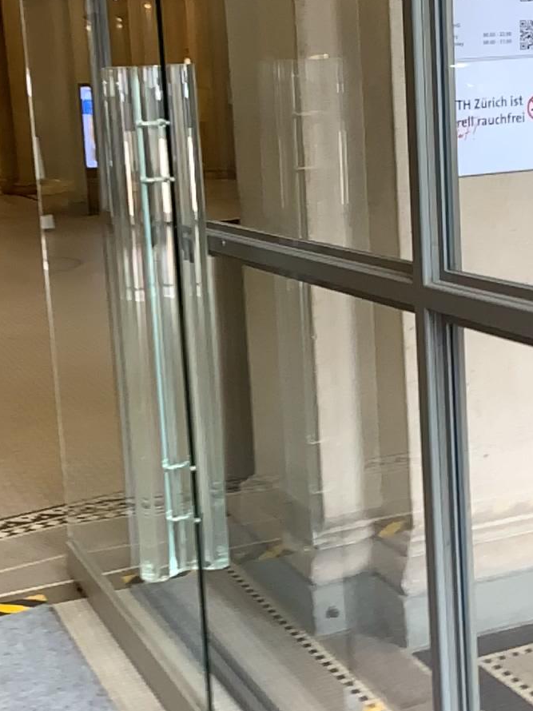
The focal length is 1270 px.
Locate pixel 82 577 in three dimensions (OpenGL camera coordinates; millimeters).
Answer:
(-578, -695, -4054)

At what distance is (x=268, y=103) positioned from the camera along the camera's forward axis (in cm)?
355

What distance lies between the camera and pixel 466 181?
10.9 feet

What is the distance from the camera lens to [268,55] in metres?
3.51

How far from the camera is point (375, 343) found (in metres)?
3.48

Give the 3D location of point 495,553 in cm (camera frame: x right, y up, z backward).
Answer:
(63, -54, -353)

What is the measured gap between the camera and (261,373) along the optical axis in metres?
3.79

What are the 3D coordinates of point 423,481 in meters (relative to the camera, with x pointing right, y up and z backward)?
(0.23, -0.19, -1.90)

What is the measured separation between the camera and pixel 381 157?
3267mm

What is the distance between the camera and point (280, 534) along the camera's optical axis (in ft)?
12.3

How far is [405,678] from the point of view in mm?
3174

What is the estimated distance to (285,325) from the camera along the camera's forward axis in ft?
11.5
